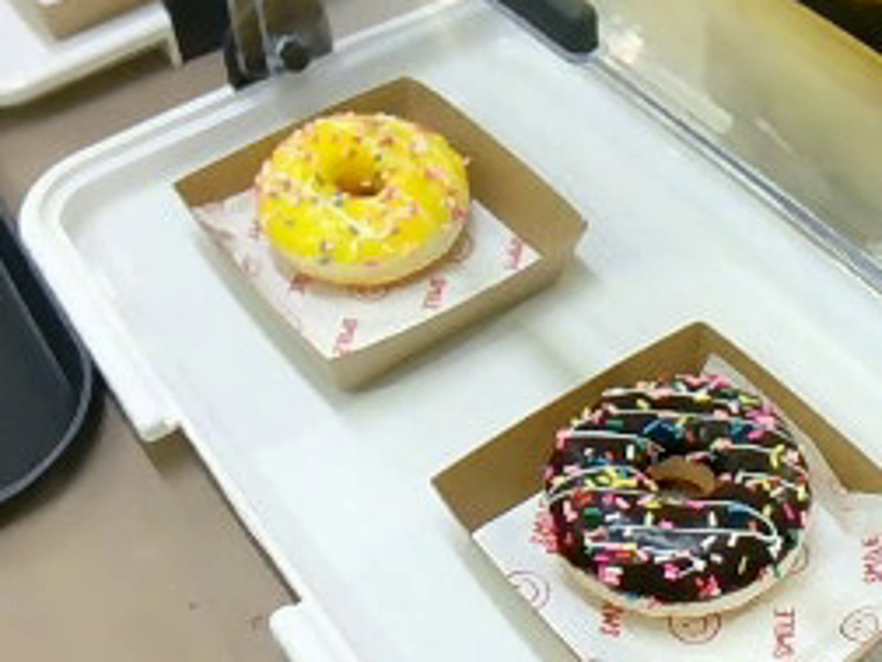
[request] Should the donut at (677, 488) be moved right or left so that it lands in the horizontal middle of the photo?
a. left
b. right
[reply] a. left
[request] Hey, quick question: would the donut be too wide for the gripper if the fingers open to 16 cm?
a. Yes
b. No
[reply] b. No
